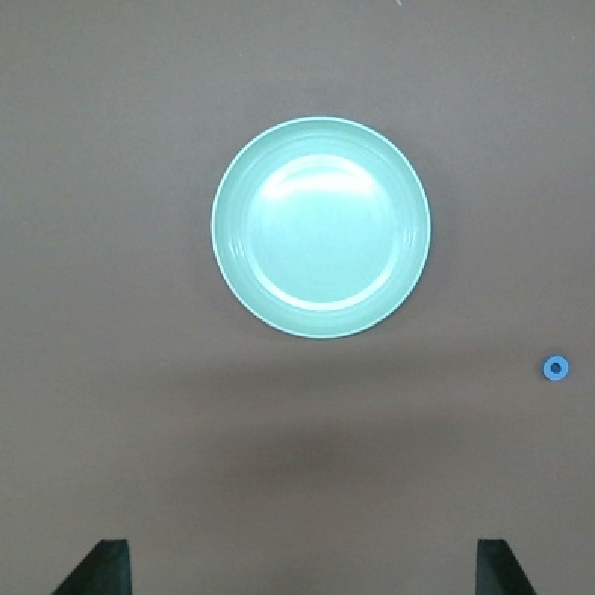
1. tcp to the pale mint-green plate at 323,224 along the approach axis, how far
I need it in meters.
About 0.390 meters.
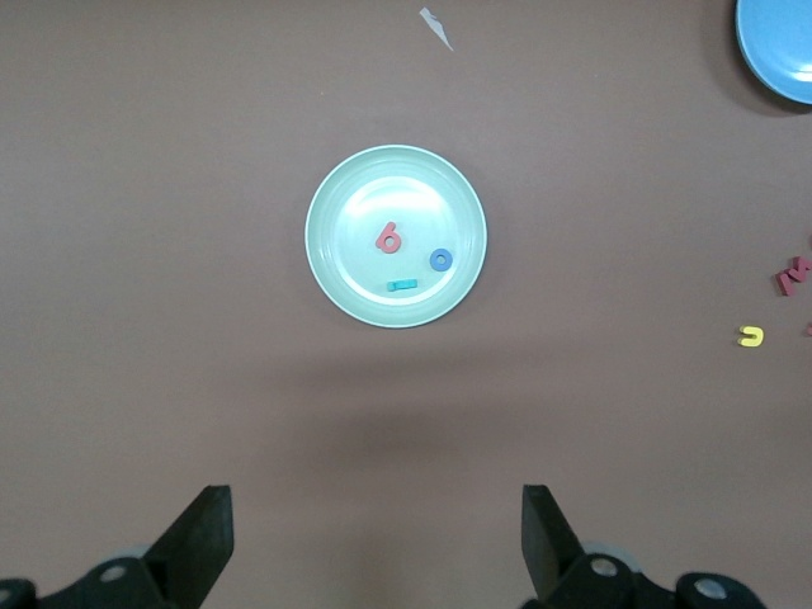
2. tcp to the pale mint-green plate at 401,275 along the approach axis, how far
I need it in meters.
About 0.401 meters.
